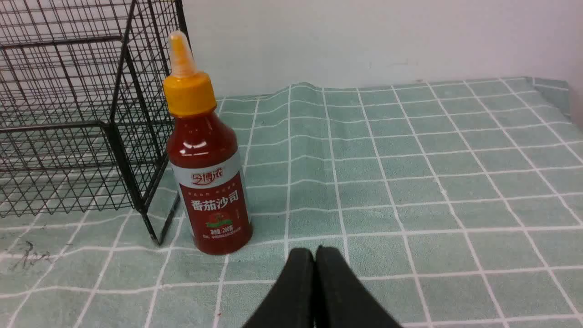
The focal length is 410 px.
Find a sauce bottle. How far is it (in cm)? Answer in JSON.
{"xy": [206, 155], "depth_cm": 28.7}
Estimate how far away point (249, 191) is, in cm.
40.7
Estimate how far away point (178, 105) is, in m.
0.274
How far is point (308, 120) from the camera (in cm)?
50.1
